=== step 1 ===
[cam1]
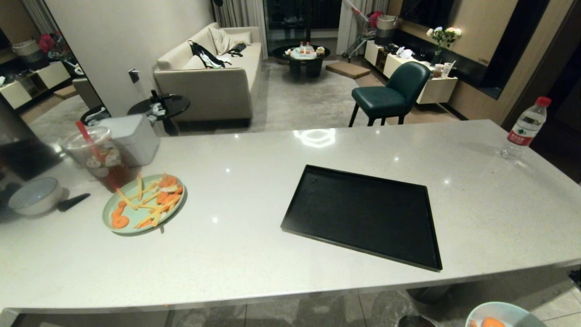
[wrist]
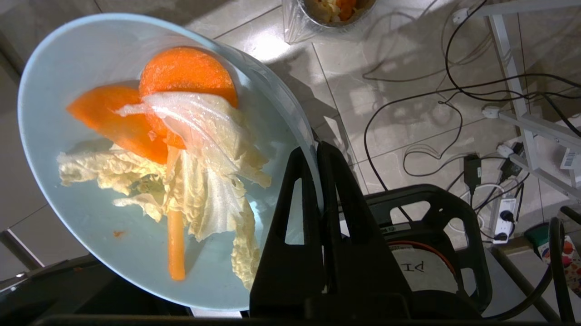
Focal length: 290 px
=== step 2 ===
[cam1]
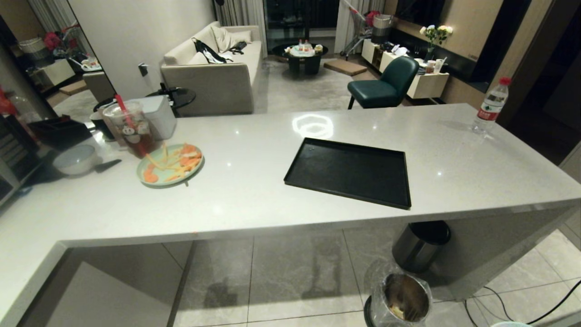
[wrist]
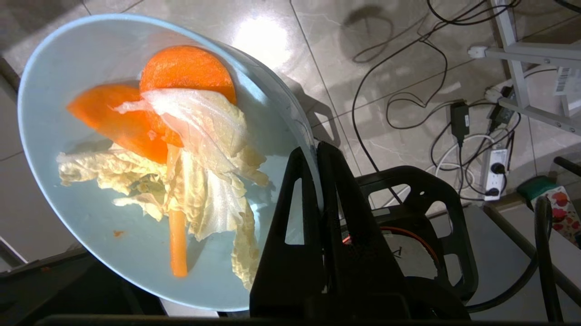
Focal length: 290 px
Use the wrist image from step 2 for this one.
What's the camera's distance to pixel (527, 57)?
approx. 27.5 inches
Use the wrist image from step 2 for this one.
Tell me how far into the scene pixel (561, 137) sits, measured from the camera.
approx. 41.2 inches
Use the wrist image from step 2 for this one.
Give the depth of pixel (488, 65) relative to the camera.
approx. 37.0 inches
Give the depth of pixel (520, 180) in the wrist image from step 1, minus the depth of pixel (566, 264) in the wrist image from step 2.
9.8 inches
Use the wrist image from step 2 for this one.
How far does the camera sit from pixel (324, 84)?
approx. 39.2 inches
